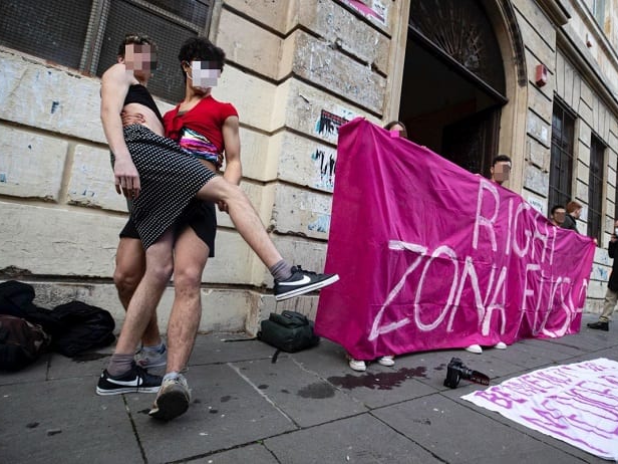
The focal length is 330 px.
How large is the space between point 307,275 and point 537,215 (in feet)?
12.6

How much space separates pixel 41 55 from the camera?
277 centimetres

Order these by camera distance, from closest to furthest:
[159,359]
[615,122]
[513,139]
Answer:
[159,359] → [513,139] → [615,122]

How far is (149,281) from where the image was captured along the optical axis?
1703 mm

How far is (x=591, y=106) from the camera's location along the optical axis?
861cm

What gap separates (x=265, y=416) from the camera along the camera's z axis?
1.65 metres

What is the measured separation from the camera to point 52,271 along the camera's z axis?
266 centimetres

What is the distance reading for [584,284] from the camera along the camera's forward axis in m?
5.09

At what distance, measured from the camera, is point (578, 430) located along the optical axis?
172 cm

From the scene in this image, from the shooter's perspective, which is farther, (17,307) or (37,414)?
(17,307)

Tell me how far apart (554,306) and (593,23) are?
865cm

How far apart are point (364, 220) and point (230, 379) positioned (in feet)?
4.78

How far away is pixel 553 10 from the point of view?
6.82 metres

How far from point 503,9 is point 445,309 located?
604 centimetres

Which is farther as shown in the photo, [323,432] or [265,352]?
[265,352]

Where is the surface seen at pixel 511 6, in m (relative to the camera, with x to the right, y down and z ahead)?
(3.72, -4.14, 5.94)

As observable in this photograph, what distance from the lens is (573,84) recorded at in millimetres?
7855

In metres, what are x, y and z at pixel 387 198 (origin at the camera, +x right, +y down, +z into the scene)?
(0.64, -0.27, 2.67)

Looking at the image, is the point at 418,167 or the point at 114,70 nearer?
the point at 114,70

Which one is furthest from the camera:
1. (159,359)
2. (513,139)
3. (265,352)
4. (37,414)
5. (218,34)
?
(513,139)

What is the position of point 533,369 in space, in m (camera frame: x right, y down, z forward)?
(1.94, 1.18, 2.78)

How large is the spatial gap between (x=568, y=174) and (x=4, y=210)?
1025 centimetres

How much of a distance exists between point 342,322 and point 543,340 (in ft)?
10.3
